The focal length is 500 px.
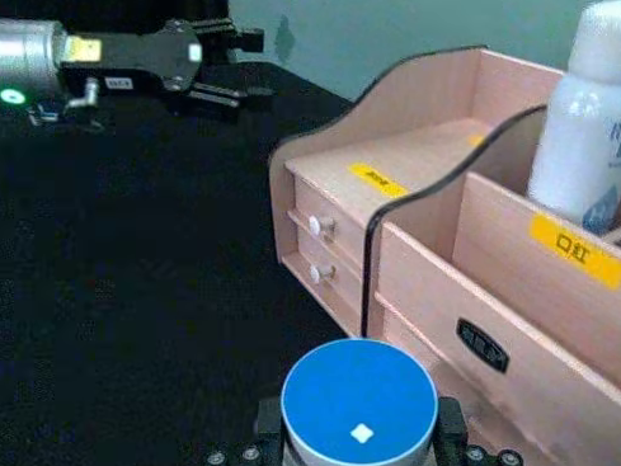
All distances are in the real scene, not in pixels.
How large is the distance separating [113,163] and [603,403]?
0.514 metres

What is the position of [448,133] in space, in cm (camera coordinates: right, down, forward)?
(10.8, -7.7, 38.8)

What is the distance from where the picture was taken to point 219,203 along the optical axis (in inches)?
18.62

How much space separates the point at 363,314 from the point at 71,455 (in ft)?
0.563

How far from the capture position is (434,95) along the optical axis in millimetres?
388

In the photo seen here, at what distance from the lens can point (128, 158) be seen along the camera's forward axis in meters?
0.560

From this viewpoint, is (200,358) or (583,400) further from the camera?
(200,358)

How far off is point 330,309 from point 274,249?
3.64 inches

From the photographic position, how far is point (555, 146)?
0.762 feet

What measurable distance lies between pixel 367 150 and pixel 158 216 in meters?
0.204

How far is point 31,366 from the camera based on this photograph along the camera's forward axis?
0.997 feet

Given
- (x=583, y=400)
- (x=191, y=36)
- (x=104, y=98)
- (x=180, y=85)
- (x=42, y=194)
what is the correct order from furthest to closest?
1. (x=104, y=98)
2. (x=42, y=194)
3. (x=191, y=36)
4. (x=180, y=85)
5. (x=583, y=400)

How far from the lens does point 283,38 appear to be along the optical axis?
2.825ft

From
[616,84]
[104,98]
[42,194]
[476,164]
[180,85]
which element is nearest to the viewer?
[616,84]

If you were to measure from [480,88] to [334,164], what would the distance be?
0.493 ft

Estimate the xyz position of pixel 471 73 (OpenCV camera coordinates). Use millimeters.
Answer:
(127, -126, 394)

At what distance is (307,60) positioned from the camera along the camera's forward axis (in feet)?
2.675

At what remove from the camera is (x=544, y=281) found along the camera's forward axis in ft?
0.807

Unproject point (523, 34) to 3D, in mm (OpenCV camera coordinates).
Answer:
(197, -183, 459)

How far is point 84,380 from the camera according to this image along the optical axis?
294 millimetres

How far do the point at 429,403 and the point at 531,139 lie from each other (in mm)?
207

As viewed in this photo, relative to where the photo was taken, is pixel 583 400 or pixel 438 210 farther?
pixel 438 210
